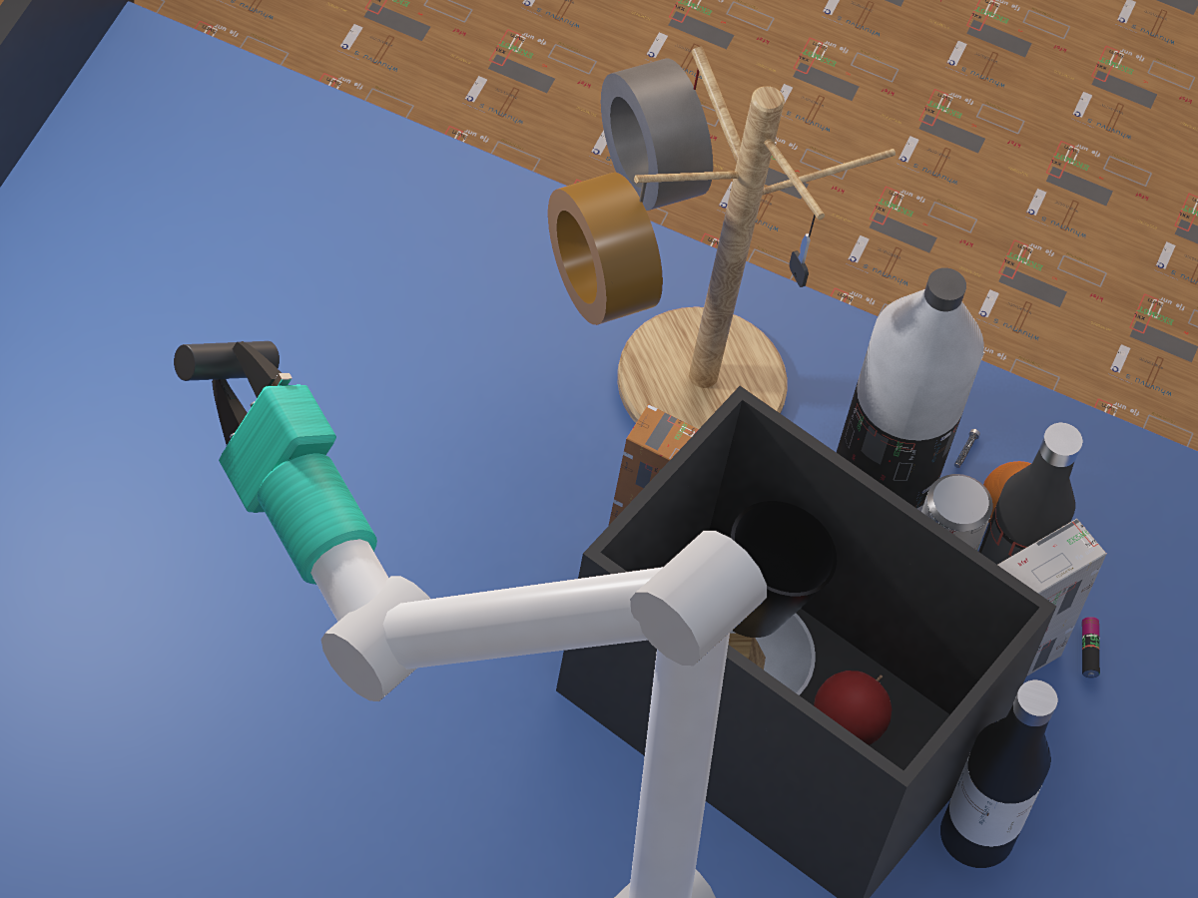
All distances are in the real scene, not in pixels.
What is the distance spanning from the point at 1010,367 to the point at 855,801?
1.430m

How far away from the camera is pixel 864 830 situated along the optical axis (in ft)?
8.745

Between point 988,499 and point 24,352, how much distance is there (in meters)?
0.812

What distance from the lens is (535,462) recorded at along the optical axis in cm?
295.2

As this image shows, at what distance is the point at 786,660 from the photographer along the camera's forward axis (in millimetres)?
2864

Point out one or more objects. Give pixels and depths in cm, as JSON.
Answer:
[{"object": "cup", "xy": [783, 561], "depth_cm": 280.8}]

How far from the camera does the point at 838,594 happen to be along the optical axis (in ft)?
9.342

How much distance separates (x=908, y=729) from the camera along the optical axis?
112.25 inches

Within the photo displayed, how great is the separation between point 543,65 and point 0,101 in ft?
4.240

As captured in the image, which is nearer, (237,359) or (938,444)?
(237,359)

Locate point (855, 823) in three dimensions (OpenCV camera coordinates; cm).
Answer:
(19.3, 28.2, 266.7)

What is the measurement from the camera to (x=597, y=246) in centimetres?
270.3

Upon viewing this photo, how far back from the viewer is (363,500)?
9.566 ft

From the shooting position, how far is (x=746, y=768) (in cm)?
272.0

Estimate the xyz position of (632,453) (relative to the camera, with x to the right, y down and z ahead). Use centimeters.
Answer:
(2.6, 0.4, 276.6)

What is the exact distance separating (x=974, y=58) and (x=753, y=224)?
1.501m

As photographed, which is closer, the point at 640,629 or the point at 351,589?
the point at 640,629

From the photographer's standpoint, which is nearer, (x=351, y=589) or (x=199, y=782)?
(x=351, y=589)
